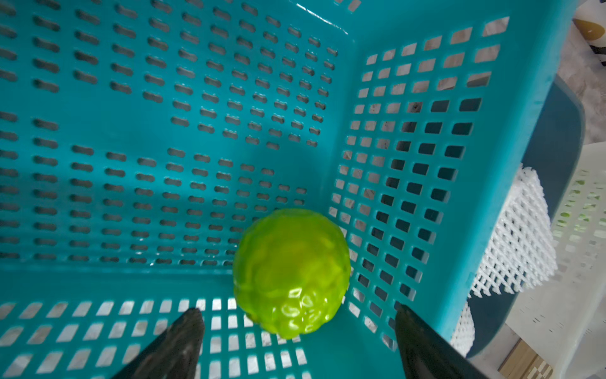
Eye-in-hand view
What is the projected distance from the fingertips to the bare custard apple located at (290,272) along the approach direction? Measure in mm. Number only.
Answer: 18
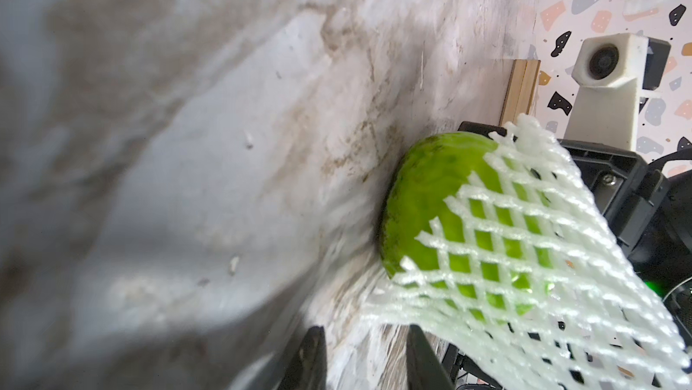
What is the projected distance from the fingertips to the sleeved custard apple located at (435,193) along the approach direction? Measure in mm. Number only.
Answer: 26
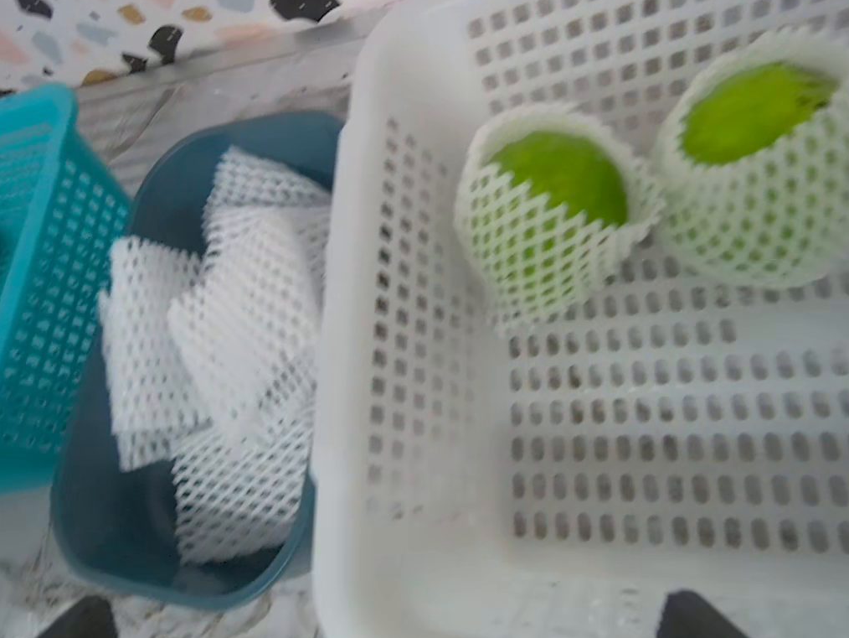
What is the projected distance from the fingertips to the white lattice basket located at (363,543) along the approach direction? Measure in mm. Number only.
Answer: 74
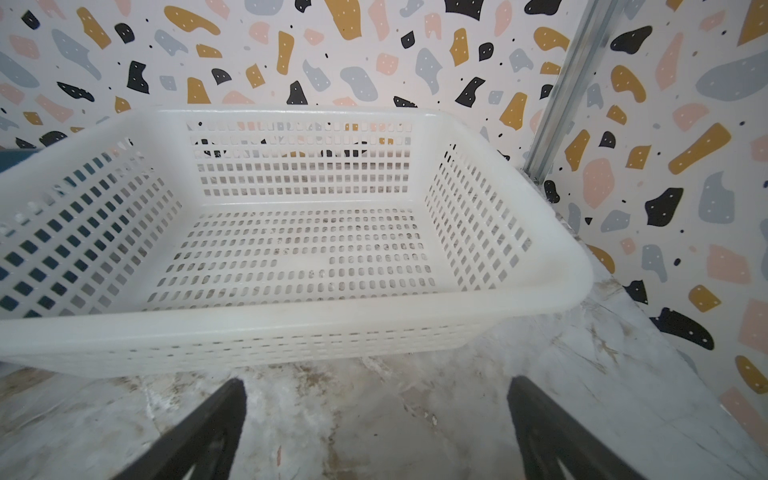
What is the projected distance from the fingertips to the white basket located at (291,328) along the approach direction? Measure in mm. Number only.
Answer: 19
